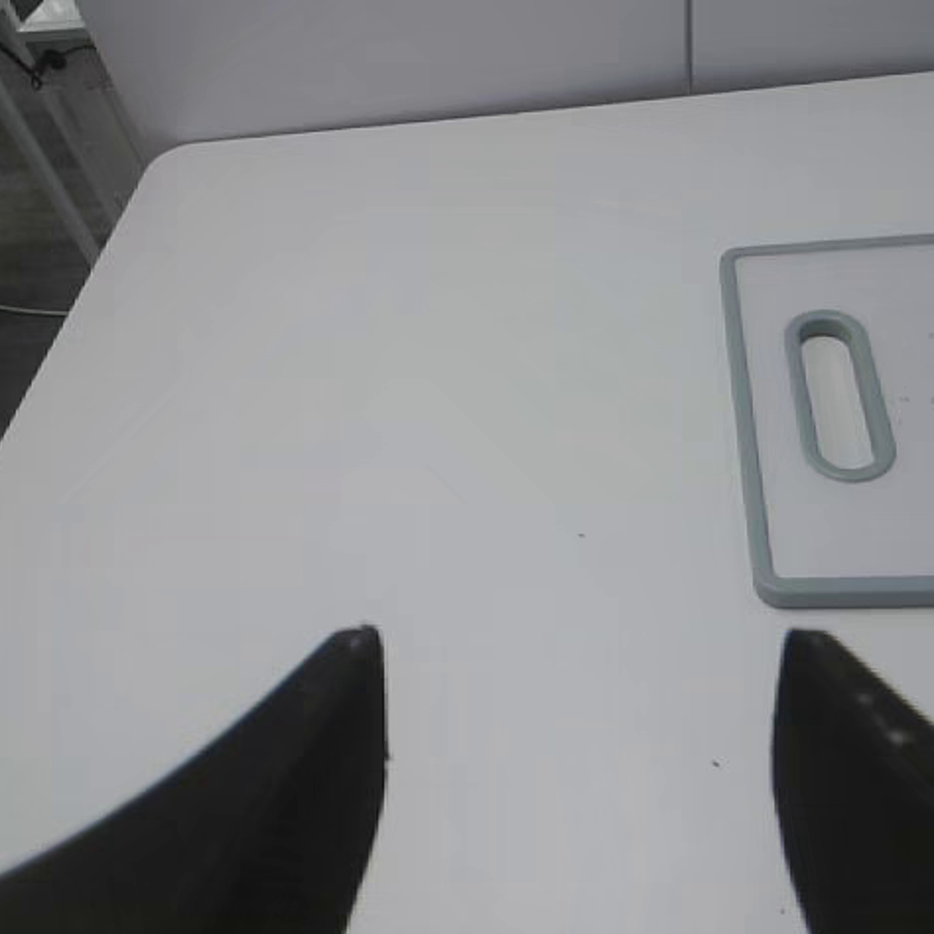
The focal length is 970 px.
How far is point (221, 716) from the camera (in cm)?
39.2
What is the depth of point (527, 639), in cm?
39.6
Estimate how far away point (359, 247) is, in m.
0.595
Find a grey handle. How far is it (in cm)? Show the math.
Pixel: (824, 324)
Endpoints: (796, 406), (880, 385)
Span in the image = √((880 − 796)² + (406 − 385)²) = 87 px
Real span ≈ 4.1 cm
Depth = focal length × real span / span in the image = 970 × 4.1 / 87 = 45.7 cm
